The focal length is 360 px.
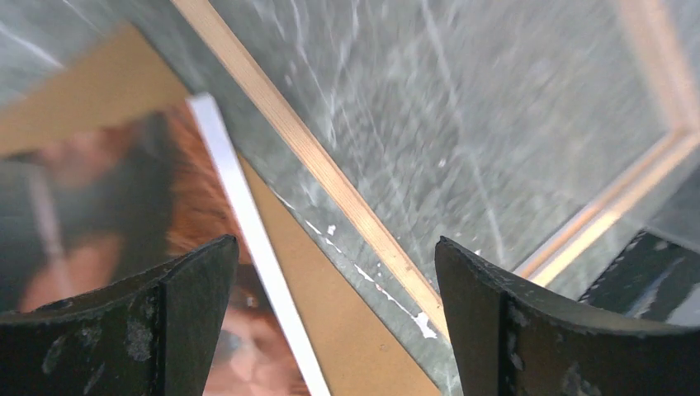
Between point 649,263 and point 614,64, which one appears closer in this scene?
point 614,64

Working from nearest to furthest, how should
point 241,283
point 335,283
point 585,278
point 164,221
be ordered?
point 164,221, point 241,283, point 335,283, point 585,278

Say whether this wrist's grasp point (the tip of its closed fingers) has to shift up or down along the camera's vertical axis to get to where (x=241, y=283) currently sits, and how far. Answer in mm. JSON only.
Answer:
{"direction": "down", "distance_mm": 48}

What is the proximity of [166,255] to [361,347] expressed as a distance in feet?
0.59

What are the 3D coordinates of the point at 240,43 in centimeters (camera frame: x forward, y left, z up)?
(25.5, 7.8, 11.3)

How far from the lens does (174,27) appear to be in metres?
0.24

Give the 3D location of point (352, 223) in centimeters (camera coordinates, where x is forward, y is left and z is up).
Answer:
(29.9, -0.3, -2.0)

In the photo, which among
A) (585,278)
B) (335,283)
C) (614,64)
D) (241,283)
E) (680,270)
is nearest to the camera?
(241,283)

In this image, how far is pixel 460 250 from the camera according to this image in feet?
0.40

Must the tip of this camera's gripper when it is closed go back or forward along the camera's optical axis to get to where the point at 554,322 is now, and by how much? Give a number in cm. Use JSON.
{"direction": "back", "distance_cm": 8.5}

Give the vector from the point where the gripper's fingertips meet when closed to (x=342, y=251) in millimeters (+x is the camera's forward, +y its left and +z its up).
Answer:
(153, -1, -26)

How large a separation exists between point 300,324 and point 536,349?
25.4 cm

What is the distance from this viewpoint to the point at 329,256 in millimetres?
298

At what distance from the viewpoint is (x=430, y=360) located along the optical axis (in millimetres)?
343

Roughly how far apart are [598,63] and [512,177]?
0.14m

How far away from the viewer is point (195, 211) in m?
0.26

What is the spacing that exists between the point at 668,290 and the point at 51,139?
603mm

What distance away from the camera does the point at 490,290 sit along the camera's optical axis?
0.09 metres

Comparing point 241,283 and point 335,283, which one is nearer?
point 241,283

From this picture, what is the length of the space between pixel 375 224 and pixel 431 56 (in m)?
0.15

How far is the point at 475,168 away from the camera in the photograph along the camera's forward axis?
12.56 inches

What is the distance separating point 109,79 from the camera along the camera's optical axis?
23.6cm

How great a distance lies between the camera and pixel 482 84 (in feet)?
1.01

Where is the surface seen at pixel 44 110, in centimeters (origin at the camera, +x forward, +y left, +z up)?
(23.1, 19.9, 5.9)

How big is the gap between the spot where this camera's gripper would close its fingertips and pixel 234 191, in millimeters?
145

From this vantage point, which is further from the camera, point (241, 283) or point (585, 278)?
point (585, 278)
